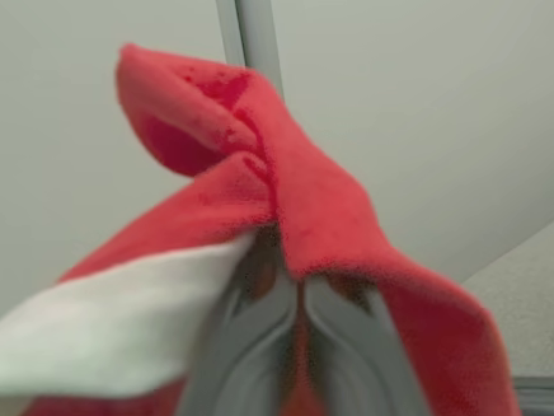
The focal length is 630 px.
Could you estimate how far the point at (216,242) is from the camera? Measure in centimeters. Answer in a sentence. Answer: The camera sees the point at (216,242) at a depth of 9.7 centimeters.
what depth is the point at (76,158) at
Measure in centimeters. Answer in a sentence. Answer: The point at (76,158) appears at a camera distance of 61.3 centimeters.
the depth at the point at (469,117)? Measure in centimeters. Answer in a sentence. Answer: From where the picture was taken, the point at (469,117) is about 101.5 centimeters away.
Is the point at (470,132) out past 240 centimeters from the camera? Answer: no
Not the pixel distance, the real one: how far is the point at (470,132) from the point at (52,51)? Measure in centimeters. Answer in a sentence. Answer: The 3D distance between the point at (470,132) and the point at (52,51) comes to 70.0 centimeters.
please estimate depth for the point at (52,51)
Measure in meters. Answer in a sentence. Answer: The camera sees the point at (52,51) at a depth of 0.580 meters.
